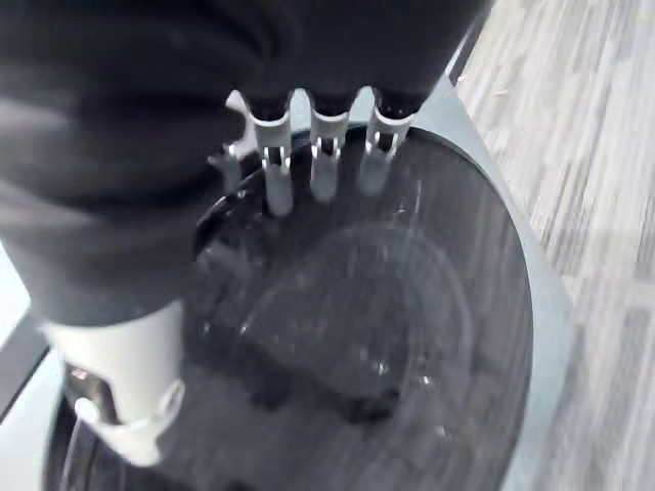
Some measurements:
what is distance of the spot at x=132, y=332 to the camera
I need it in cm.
7.0 cm

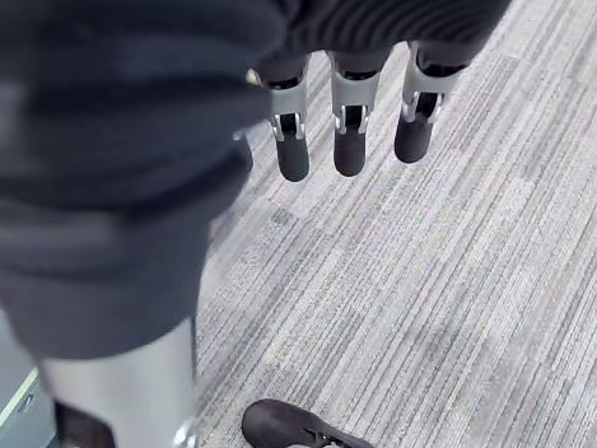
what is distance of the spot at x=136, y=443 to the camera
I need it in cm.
6.9 cm

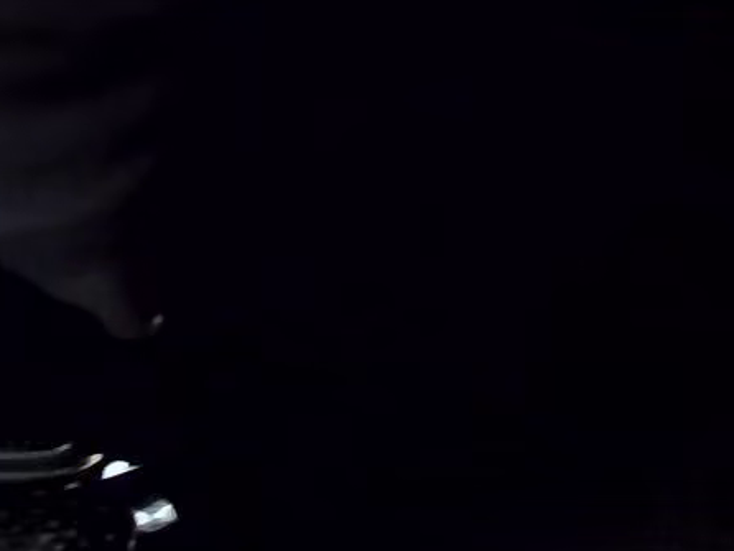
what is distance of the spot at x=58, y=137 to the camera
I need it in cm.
6.0 cm

